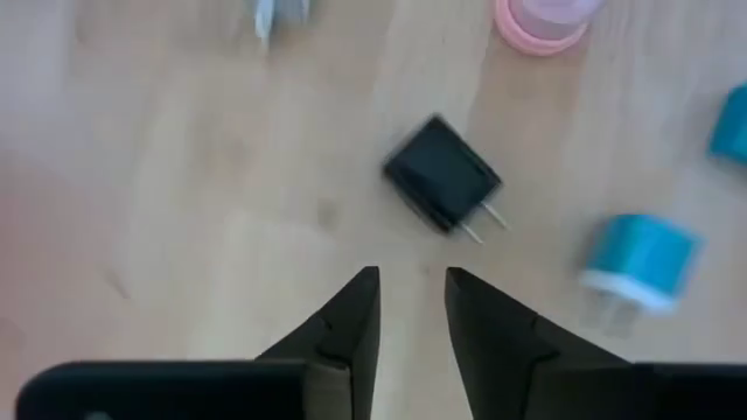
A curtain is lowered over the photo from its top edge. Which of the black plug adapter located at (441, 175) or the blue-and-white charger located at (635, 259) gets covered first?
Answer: the black plug adapter
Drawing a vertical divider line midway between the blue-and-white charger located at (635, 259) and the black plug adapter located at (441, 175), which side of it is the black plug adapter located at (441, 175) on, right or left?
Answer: left
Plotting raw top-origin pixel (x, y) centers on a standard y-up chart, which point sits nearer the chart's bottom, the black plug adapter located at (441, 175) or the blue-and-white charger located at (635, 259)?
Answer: the black plug adapter
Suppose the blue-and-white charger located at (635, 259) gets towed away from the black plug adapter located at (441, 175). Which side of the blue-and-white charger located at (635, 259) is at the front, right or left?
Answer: right
